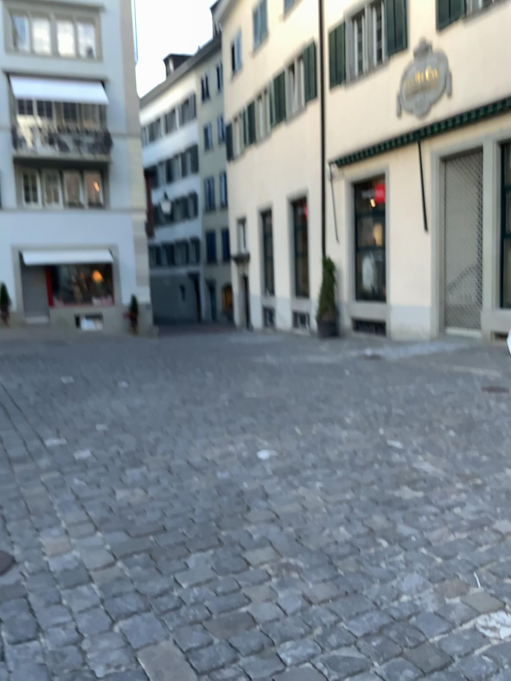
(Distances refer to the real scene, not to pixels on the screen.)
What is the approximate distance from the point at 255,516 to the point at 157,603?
0.88 m

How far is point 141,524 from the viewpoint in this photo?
2936 mm

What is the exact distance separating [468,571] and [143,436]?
2715mm

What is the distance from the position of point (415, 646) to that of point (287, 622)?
1.48 ft

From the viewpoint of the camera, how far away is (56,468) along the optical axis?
150 inches

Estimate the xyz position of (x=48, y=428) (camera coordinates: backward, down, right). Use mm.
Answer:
(-4719, 785, -1700)

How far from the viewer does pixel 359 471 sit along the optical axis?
370 centimetres

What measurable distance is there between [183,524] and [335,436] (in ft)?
5.99

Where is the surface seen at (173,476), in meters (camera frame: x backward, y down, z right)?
(-3.62, 0.91, -0.51)

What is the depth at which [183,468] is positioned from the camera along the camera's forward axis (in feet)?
12.4

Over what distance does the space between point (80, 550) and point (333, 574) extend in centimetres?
117

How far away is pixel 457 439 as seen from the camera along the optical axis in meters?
4.31

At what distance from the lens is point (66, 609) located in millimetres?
2209

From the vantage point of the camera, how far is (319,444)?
4270mm

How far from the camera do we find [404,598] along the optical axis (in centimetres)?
224

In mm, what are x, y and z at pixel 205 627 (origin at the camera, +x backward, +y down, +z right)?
(-2066, 1063, -178)

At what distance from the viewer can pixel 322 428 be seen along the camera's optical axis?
4660 mm
